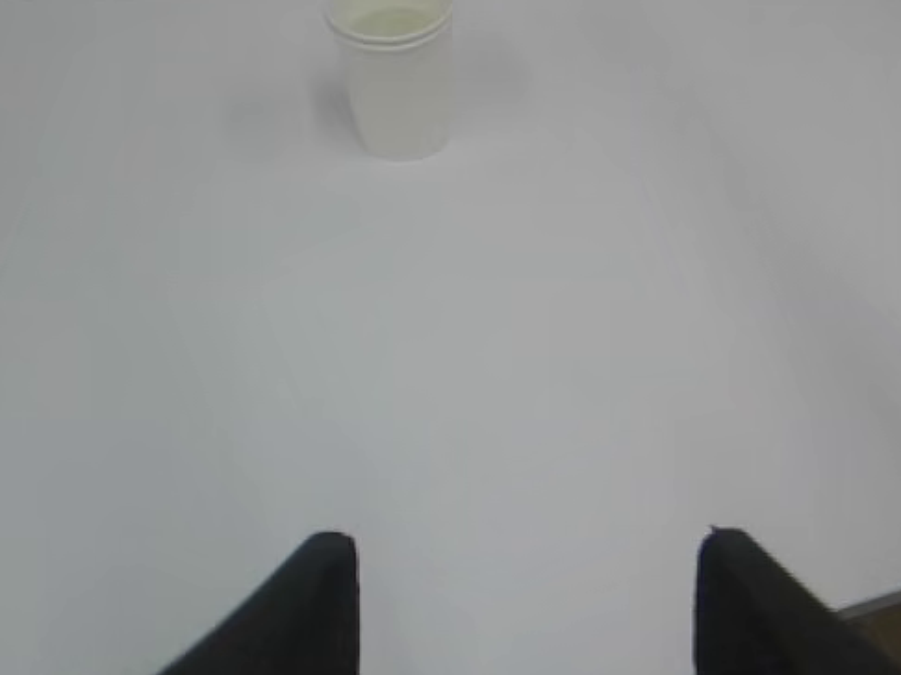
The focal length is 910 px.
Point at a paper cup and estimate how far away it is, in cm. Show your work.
Position in the image: (386, 8)
Opposite edges: (342, 60), (451, 60)
Apparent size = 451 - 342 = 109 px
True size ≈ 5.8 cm
Distance from the camera = focal length · true size / apparent size = 910 · 5.8 / 109 = 48.4 cm
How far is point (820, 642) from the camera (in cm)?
8.8
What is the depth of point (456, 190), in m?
0.520
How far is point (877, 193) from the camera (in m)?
0.517
